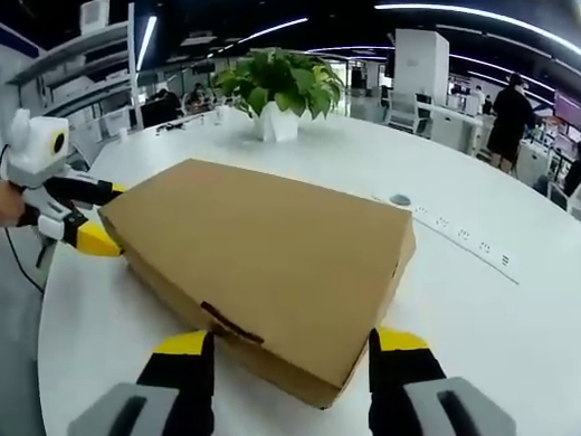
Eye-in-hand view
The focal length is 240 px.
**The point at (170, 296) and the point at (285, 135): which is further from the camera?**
The point at (285, 135).

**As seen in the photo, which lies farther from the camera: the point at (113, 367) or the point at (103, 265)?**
The point at (103, 265).

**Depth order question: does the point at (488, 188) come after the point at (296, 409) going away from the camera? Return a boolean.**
True

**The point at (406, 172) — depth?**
48.8 cm.

